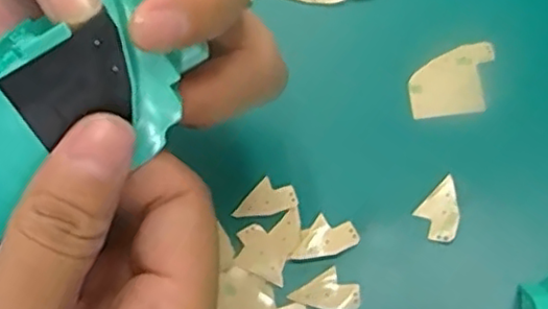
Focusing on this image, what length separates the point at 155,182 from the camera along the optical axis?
0.592 ft

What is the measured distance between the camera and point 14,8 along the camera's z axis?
22.5 centimetres

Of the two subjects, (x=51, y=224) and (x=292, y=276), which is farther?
(x=292, y=276)

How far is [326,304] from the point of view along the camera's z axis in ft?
0.844

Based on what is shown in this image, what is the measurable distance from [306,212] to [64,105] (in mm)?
131

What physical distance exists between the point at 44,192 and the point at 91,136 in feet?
0.055

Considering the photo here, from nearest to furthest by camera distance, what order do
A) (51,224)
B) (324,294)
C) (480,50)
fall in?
(51,224), (324,294), (480,50)

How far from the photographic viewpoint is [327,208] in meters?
0.272

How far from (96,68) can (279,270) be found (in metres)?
0.130

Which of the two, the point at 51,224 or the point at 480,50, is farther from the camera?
the point at 480,50

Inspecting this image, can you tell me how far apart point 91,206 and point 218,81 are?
0.052 metres

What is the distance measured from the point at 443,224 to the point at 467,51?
0.258ft

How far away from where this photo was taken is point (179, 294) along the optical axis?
0.166 meters

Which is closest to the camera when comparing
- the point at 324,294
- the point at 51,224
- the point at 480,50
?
the point at 51,224

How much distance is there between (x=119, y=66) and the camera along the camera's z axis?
16.1cm

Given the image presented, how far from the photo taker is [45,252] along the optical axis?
150mm

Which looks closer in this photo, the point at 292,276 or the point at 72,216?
the point at 72,216

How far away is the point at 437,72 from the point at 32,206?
7.43 inches

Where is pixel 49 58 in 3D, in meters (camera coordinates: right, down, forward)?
(-0.053, -0.022, 0.159)

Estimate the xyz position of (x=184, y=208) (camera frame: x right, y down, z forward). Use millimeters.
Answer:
(-23, 14, 177)

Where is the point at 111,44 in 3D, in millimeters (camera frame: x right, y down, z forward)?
(-38, -26, 158)

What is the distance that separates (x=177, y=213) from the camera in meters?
0.176

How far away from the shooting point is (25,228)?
15.2 centimetres
